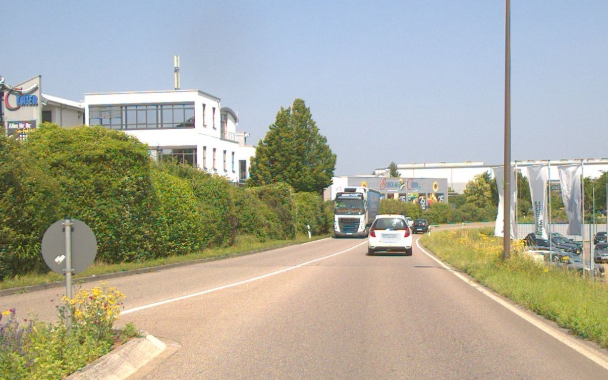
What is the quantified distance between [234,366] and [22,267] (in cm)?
1321

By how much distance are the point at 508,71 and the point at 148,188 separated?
40.3ft

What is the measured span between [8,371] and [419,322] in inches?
238

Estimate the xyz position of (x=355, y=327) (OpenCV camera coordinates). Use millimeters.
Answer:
(685, 1737, 10734)

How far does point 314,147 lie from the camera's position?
234ft

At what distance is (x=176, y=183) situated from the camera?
30.8 metres

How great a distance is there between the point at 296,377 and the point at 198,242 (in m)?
24.3

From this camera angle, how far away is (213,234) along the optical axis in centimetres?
3409

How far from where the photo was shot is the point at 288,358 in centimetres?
858

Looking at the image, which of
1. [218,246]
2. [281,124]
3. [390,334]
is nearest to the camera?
[390,334]

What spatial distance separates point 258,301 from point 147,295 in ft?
9.20

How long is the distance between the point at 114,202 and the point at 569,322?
1584cm

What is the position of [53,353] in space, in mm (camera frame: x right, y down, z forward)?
(-2163, 1343, 7176)

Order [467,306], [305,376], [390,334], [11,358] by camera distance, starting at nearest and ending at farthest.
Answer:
[11,358] → [305,376] → [390,334] → [467,306]

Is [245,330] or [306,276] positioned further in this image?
[306,276]

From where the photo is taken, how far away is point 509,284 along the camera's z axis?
15.2 meters

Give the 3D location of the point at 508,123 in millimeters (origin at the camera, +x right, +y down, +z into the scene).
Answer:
(4707, -1470, 18545)

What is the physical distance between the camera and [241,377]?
297 inches

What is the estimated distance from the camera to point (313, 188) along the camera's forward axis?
223ft

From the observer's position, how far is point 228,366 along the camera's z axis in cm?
802

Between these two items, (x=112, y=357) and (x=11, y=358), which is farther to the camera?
(x=112, y=357)

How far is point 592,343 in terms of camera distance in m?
9.45

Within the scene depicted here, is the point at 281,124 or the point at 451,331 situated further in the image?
the point at 281,124
